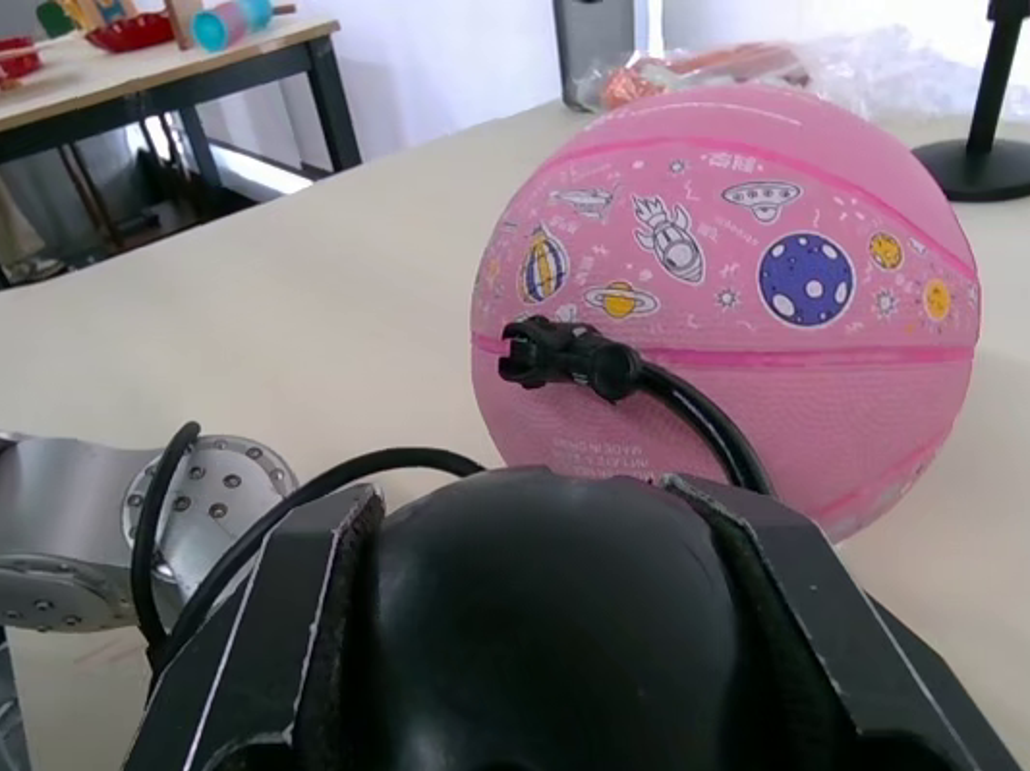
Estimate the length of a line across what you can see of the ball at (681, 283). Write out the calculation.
Real span ~ 15.8 cm
Endpoints: (491, 240), (973, 350)
Span in the image = sqrt((973 - 491)**2 + (350 - 240)**2) = 494 px
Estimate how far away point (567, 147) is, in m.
0.26
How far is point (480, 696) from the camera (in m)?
0.06
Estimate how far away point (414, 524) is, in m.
0.08
